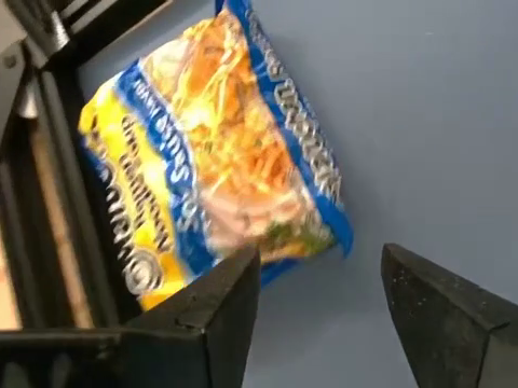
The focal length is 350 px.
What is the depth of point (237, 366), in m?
0.08
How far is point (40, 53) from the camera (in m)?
0.20
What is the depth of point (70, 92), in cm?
20.5
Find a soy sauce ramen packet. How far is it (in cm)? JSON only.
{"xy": [212, 156], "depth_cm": 14.2}
